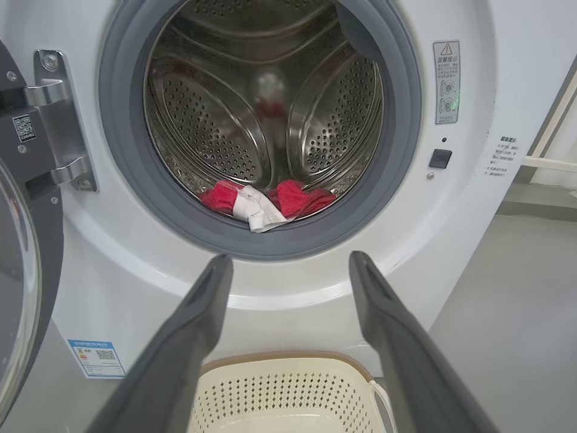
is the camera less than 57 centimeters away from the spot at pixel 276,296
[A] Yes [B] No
A
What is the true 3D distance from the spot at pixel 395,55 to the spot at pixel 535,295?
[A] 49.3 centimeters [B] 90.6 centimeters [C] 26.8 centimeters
B
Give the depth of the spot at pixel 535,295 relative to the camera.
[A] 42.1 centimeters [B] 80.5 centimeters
B
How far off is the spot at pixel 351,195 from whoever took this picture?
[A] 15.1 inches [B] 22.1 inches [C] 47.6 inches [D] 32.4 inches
A
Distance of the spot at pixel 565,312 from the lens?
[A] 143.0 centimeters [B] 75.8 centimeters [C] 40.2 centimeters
B
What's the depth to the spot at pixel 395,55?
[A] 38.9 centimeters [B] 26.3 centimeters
B
